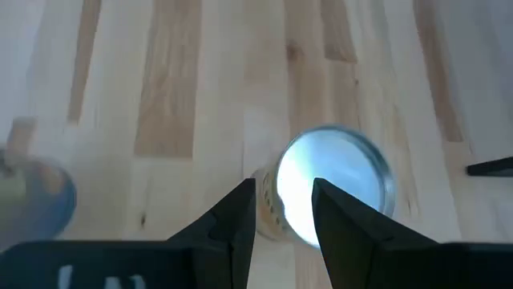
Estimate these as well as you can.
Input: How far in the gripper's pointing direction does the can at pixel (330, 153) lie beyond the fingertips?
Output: 3.3 cm in the pointing direction.
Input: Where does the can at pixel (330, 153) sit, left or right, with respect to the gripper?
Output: Pretty sure it's right.
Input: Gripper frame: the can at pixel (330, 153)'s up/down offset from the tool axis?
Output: Go 0.3 cm up.
